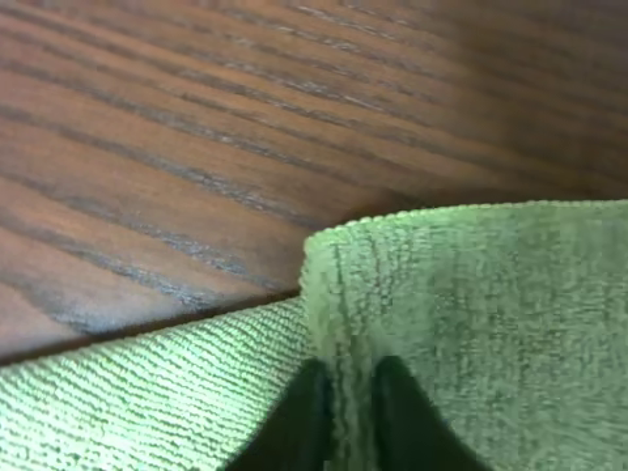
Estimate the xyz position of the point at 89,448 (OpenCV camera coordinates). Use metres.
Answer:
(-0.052, 0.049, 0.102)

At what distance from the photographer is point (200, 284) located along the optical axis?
0.372ft

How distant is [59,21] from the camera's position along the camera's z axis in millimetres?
118

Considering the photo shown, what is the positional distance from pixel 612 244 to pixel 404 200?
0.053 m

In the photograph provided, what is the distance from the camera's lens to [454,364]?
0.100m

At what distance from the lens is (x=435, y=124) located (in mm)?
113

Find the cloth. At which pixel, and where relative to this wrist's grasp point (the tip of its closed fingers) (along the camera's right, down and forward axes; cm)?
(534, 314), offset (4.7, -1.5, 0.6)

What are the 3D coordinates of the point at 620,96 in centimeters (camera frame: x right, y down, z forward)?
(8.7, -3.9, 11.2)

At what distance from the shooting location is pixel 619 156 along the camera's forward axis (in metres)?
0.111

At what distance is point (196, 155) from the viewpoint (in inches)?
4.52

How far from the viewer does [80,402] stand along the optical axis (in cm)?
10.3

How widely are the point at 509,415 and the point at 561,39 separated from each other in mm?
102

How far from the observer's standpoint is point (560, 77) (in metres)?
0.113

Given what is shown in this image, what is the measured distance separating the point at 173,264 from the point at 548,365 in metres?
0.098

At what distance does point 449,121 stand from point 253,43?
5.7 centimetres
